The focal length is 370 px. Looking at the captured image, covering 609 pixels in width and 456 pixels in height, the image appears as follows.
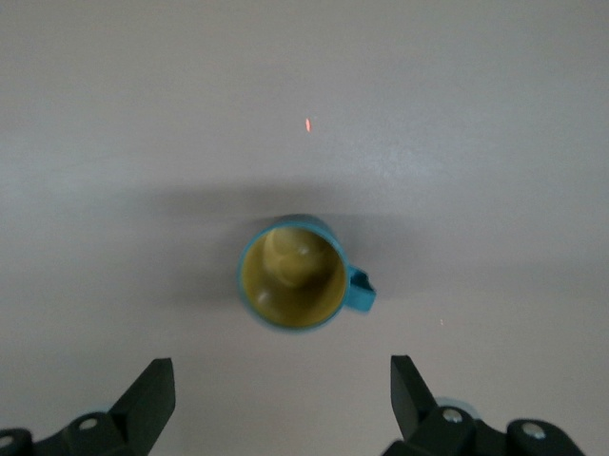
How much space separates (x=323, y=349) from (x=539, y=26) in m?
0.360

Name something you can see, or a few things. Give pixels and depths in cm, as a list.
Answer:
- cup (293, 275): 35.8 cm

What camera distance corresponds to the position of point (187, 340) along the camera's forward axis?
14.91 inches

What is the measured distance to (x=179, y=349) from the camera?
38.0 cm

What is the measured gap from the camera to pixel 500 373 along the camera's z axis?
1.200 feet

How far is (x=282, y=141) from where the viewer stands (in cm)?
34.8

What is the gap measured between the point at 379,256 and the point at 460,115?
151mm

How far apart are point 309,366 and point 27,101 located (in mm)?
383

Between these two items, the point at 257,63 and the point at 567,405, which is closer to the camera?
the point at 257,63

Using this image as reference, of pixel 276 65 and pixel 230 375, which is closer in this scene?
pixel 276 65

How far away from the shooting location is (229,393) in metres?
0.383

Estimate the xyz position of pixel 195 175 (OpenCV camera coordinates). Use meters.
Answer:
(-0.108, -0.053, 0.357)

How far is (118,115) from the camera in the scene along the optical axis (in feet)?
1.158

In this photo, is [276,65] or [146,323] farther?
[146,323]

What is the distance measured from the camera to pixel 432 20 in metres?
0.328

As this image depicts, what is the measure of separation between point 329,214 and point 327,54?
147 mm

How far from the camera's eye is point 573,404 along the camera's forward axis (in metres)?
0.366

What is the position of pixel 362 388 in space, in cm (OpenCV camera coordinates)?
(5.6, 16.3, 37.5)
